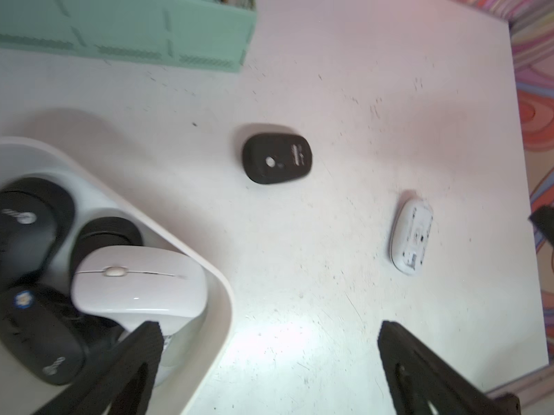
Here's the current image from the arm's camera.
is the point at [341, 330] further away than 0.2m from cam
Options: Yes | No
Yes
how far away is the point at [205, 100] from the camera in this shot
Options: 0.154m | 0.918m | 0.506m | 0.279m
0.279m
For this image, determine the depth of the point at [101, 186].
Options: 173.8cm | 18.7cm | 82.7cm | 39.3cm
18.7cm
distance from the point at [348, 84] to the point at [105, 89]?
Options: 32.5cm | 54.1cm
32.5cm
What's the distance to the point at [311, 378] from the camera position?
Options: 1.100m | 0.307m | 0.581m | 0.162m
0.307m
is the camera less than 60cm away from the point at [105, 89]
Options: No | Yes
Yes
